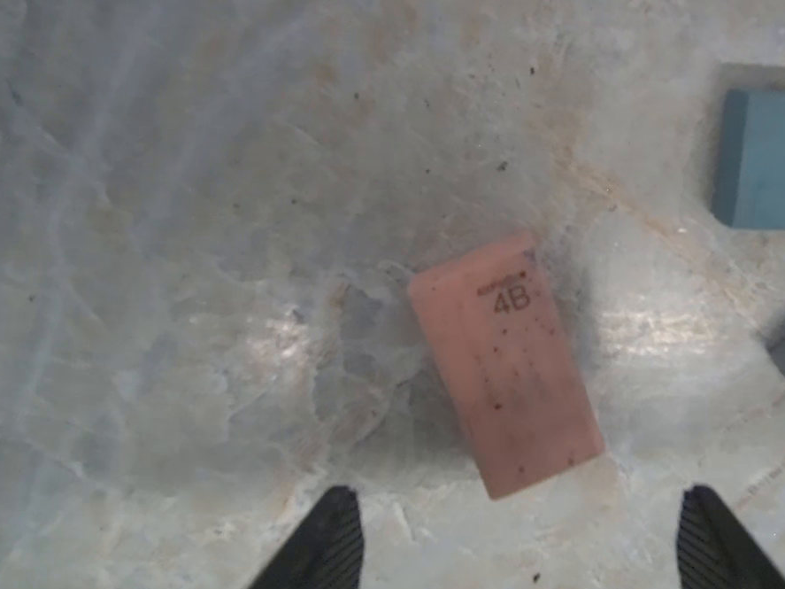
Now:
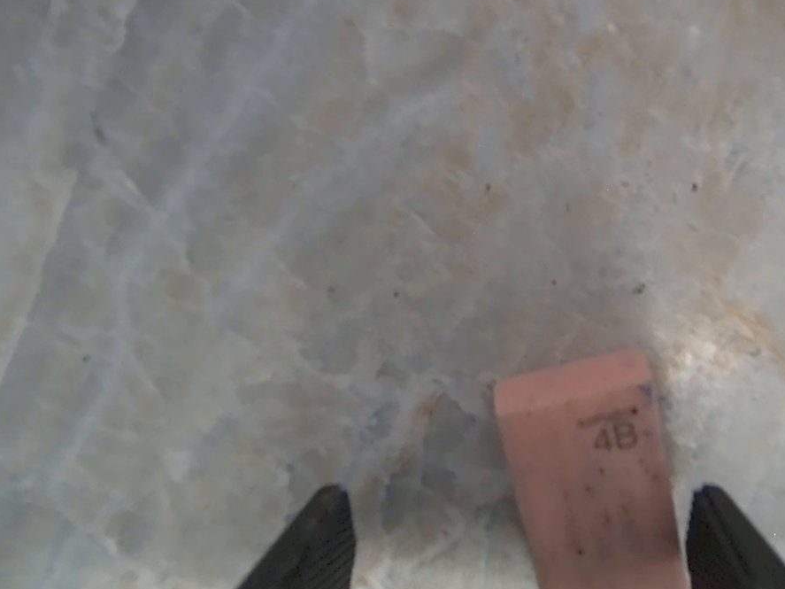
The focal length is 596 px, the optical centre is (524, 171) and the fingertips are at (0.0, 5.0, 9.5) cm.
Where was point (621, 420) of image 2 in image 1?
[513, 284]
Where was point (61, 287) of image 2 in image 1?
[1, 237]
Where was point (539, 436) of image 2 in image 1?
[446, 309]
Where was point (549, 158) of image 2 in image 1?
[403, 63]
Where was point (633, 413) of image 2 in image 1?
[522, 276]
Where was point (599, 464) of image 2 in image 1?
[501, 326]
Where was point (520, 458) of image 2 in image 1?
[433, 331]
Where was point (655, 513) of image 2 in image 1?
[555, 363]
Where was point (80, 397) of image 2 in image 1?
[32, 334]
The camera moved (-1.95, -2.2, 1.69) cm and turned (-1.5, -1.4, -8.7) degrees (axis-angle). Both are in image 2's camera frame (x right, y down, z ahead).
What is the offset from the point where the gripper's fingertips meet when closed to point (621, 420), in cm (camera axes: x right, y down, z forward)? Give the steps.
Same point in image 1: (513, 284)
Lens distortion: small
With the camera's turn undone = (513, 284) rotated by (1.5, 1.4, 8.7) degrees = (512, 266)
Shift in y = 266 - 420 = -154 px
Pixels from centre = 266 - 171 = 95 px
Depth = (focal length · move down - pixels from centre · move ahead) / shift = (596 · (-2.2) - 95 · 1.69) / (-154) = (-1311.2 - 160.55) / (-154) = -1471.75 / (-154) = 9.6 cm
Right of the camera ≈ 1.6 cm
Down from the camera ≈ 3.7 cm
Offset = (right, down, depth) - fingertips = (1.6, 3.7, 9.6) - (0.0, 5.0, 9.5) = (1.6, -1.3, 0.1) cm
Between the fingers? maybe
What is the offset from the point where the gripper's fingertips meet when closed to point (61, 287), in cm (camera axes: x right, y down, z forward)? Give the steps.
Same point in image 1: (1, 237)
Lens distortion: small
With the camera's turn undone = (1, 237) rotated by (1.5, 1.4, 8.7) degrees = (24, 143)
Shift in y = 143 - 287 = -144 px
Pixels from centre = 143 - 171 = -28 px
Depth = (focal length · move down - pixels from centre · move ahead) / shift = (596 · (-2.2) - (-28) · 1.69) / (-144) = (-1311.2 - (-47.32)) / (-144) = -1263.88 / (-144) = 8.8 cm
Right of the camera = (x - centre x) · depth / focal length = (61 - 524) · 8.8 / 596 = -6.8 cm
Down from the camera = (y - centre y) · depth / focal length = (287 - 171) · 8.8 / 596 = 1.7 cm
Offset = (right, down, depth) - fingertips = (-6.8, 1.7, 8.8) - (0.0, 5.0, 9.5) = (-6.8, -3.3, -0.7) cm
Between the fingers? no
